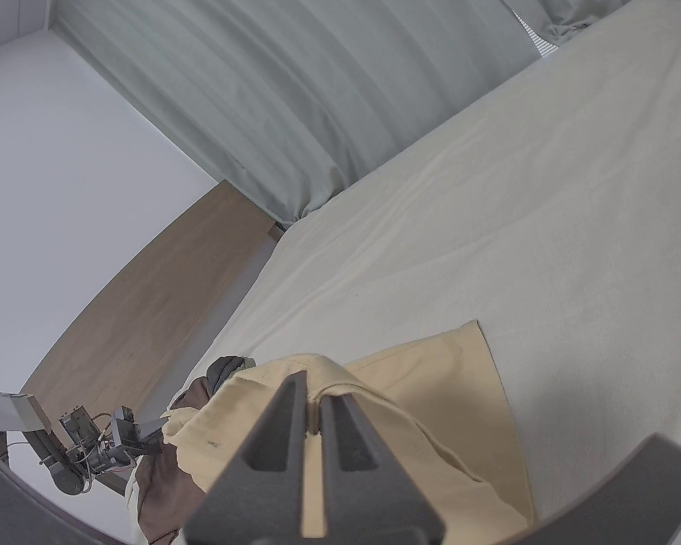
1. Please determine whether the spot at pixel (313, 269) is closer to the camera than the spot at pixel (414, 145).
yes
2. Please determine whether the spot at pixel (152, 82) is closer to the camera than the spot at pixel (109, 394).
no
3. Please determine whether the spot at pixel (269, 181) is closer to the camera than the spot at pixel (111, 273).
no
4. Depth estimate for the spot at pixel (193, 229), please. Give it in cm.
The spot at pixel (193, 229) sits about 105.4cm away.
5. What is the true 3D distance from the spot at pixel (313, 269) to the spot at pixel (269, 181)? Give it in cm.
My estimate is 75.7cm.
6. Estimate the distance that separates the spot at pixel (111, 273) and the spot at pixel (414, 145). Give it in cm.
Around 133.1cm, point to point.
